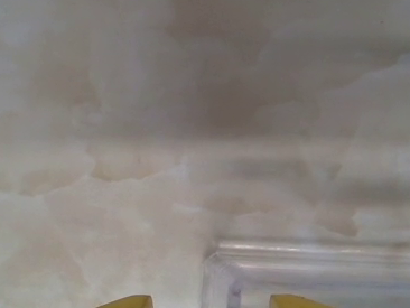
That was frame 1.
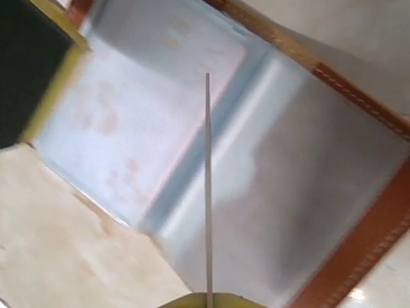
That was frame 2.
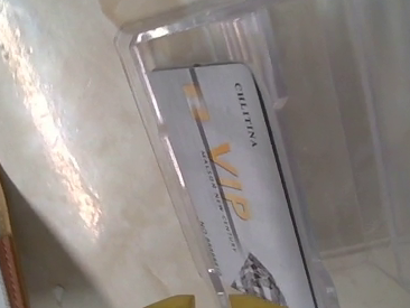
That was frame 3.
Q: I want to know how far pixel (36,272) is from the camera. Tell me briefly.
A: Roughly 195 mm from the viewpoint.
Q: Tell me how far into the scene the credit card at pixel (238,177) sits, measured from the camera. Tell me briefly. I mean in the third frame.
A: The depth is 132 mm.
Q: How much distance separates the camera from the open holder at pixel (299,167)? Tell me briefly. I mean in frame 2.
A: 152 mm from the camera.
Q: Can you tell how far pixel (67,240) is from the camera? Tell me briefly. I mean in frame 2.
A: Depth: 218 mm.
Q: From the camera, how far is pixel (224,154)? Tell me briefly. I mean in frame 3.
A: That's 132 mm.
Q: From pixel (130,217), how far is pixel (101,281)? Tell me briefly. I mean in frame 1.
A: ~24 mm
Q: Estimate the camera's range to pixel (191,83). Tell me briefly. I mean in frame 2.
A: It's about 166 mm away.
